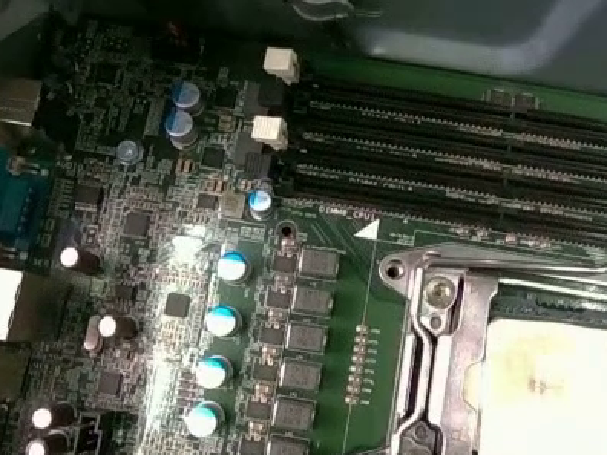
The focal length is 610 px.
> What distance is the thin metal lever at (563, 265) from the camera at?
16.8 centimeters
> Please tell me the depth of the cpu cover at (454, 350) as seen from the camera.
16.0 centimeters
> How far off is the thin metal lever at (563, 265) from the cpu cover at (454, 350)?
4.1 centimeters
> What's the distance between the surface at (595, 178) and the surface at (215, 55)?
11.9 centimeters
> Let me know the depth of the surface at (215, 55).
18.6 centimeters
> How far into the scene is the surface at (241, 357), counting from the camera?
16.9 centimeters
> Need depth of the surface at (595, 178) from the camera.
17.2 centimeters
